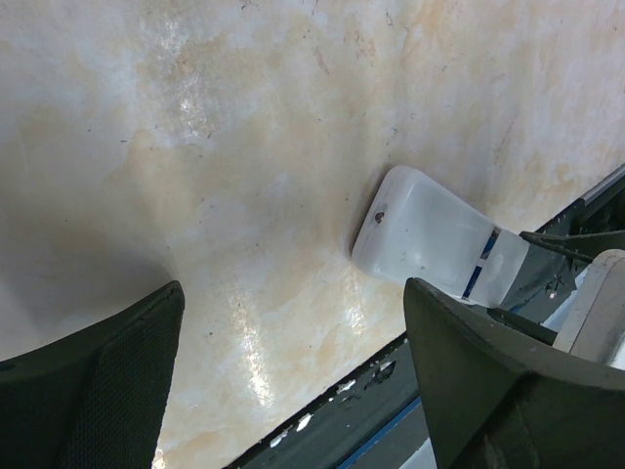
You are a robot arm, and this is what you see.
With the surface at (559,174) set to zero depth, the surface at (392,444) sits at -50 millimeters.
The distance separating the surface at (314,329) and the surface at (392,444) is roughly 139 millimeters.
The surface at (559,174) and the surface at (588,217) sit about 87 millimeters from each other.
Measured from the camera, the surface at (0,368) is 75 millimeters away.
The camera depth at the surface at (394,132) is 198 millimeters.
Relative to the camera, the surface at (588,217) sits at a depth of 398 millimeters.
